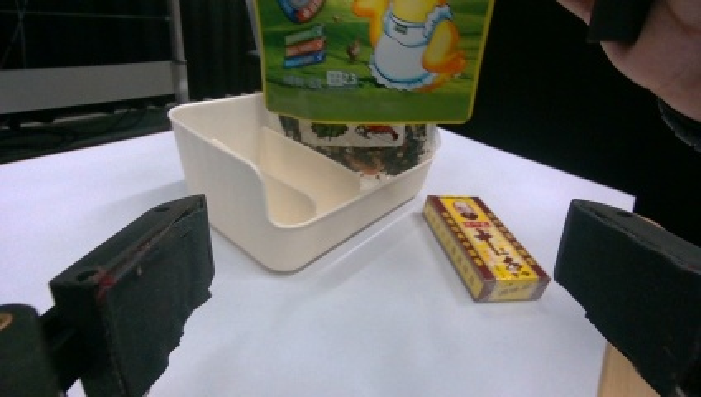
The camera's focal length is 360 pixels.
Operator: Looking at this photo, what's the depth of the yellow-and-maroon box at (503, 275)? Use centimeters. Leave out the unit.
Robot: 26.7
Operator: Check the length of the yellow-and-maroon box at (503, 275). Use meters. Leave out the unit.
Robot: 0.125
